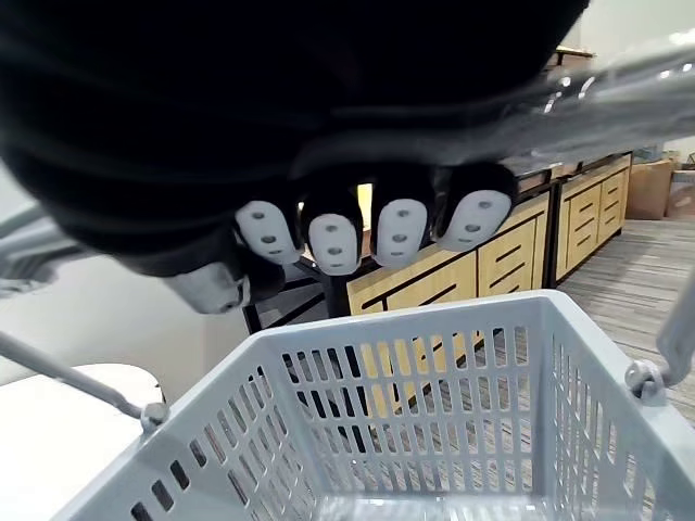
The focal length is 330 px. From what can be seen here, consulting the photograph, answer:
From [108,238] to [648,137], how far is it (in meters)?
0.110

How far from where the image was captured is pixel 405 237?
0.084 meters

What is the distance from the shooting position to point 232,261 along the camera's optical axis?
0.079 m

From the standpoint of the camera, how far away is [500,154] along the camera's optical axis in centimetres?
7.1

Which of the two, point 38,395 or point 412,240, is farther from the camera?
point 38,395

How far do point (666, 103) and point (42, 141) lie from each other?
10.7cm

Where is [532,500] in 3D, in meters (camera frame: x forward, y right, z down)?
(0.259, 0.154, 0.181)

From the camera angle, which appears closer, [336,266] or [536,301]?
[336,266]

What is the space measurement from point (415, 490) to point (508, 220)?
96.1 cm

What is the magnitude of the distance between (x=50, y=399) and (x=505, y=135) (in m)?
0.821

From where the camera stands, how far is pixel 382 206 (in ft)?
0.243

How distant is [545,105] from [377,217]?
0.039 meters

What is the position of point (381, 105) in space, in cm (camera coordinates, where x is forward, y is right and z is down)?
(6.3, 0.8, -3.2)

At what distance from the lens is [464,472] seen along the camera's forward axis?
0.274 meters

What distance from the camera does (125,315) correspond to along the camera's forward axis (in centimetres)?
86.6

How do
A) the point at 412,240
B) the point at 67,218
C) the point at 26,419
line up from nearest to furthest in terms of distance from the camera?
the point at 67,218 → the point at 412,240 → the point at 26,419

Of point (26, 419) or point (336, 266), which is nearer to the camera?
point (336, 266)

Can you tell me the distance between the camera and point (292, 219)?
0.249 feet

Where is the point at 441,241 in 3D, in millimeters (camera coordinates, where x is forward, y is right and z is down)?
(93, 29, -9)

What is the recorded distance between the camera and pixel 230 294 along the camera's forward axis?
0.082 m

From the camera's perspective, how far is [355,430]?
1.123 ft

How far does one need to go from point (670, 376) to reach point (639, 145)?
74 millimetres

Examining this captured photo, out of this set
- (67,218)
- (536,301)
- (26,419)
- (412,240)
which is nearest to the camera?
(67,218)
